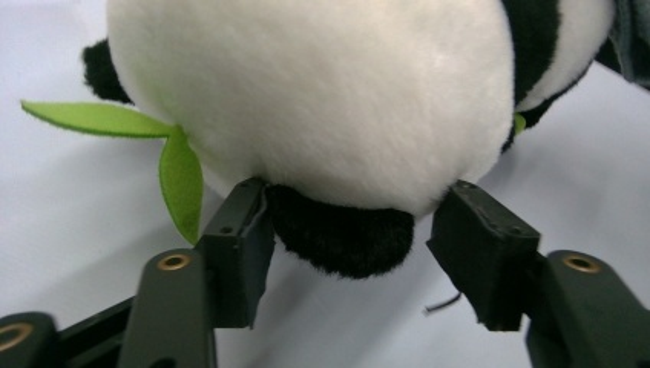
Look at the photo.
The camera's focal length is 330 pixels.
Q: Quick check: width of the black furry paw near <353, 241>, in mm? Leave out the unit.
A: 19
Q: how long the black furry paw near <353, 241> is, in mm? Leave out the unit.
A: 40
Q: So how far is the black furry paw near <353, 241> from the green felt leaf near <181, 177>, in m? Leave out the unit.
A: 0.053
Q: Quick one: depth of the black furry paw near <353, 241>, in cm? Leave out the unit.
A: 9.6
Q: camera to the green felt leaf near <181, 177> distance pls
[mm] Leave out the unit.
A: 95
